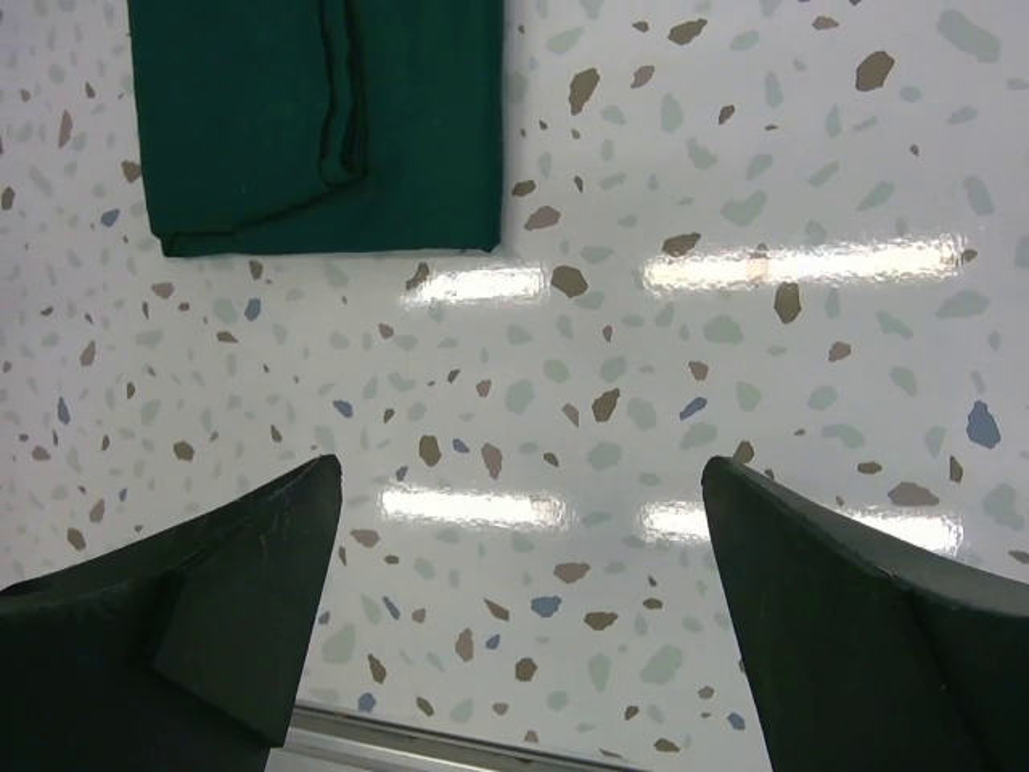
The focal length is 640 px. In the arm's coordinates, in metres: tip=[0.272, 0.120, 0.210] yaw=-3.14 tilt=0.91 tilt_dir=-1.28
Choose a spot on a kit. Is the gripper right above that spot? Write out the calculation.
Kit: at (312, 121)
Where the gripper would land: (653, 424)
Offset right in the image ≈ -0.193 m
Offset up in the image ≈ 0.174 m
Image right, in the arm's axes = (cos(yaw), sin(yaw)) = (cos(-3.14), sin(-3.14)) = (-1.000, -0.002)
Image up, in the arm's axes = (-sin(yaw), cos(yaw)) = (0.002, -1.000)
Move = offset right × image right + offset up × image up = -0.193 × (-1.000, -0.002) + 0.174 × (0.002, -1.000) = (0.193, -0.174) m
Target = tip + move = (0.272, 0.120) + (0.193, -0.174) = (0.465, -0.054) m
Length of the move = √(0.193² + (-0.174)²) = 0.260 m
Lined up (within 0.02 m)? 0.260 ≥ 0.02, so no
